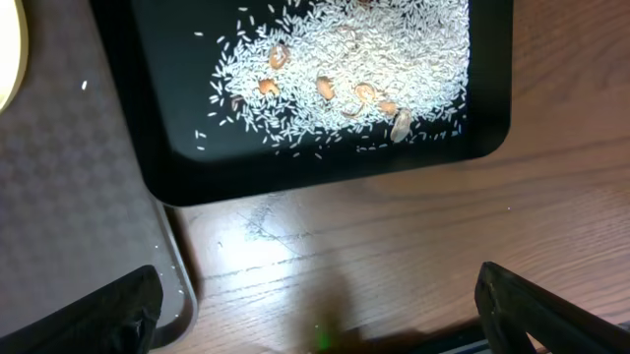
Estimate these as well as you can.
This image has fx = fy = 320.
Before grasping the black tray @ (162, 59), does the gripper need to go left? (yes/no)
yes

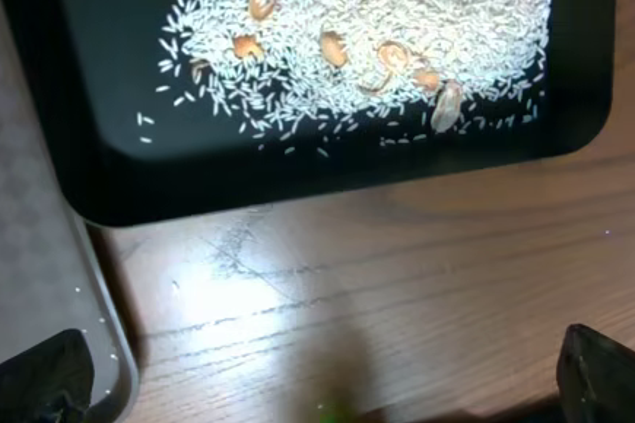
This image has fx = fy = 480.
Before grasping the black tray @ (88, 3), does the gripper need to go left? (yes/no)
yes

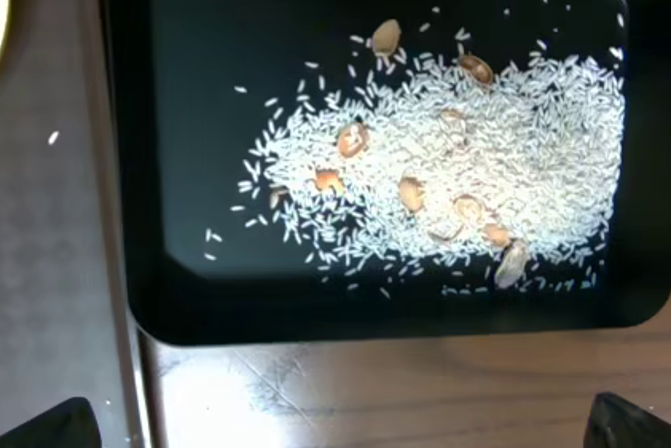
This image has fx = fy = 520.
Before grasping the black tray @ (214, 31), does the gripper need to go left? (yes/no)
yes

